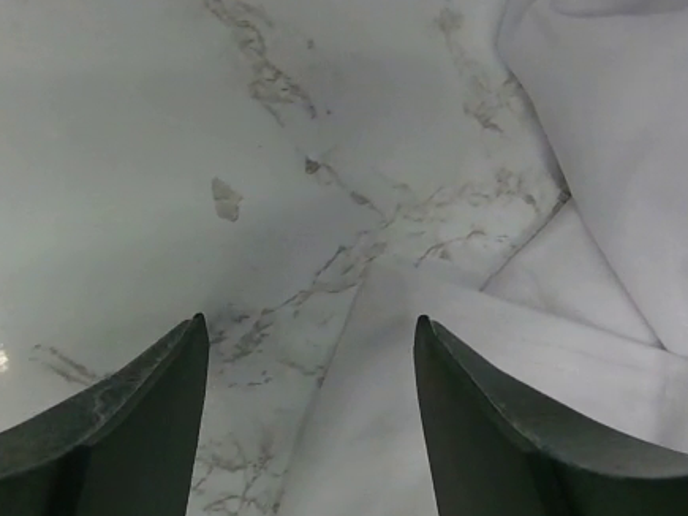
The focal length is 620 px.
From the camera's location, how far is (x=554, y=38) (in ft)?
0.576

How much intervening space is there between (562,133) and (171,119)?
0.109 metres

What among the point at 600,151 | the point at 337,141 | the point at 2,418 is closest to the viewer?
the point at 2,418

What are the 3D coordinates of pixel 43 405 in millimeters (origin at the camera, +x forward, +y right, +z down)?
(141, -70, 34)

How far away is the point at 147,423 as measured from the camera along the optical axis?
0.095 m

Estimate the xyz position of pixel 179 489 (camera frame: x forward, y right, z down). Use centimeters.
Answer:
(11.6, -3.1, 4.4)

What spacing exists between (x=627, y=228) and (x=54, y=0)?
0.179 m

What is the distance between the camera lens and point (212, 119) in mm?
148

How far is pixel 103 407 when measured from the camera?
0.090 m

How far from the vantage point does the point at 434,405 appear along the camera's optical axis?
126 mm

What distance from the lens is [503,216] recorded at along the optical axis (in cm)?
18.5

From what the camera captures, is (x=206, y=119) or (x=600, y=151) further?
(x=600, y=151)

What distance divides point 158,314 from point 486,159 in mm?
101

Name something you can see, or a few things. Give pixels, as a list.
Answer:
- white shirt [636, 108]

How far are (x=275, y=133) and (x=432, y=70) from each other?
0.159 ft

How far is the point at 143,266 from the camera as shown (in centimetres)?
14.6

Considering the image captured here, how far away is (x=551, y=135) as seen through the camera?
0.178 metres

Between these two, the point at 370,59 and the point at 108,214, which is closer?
the point at 108,214
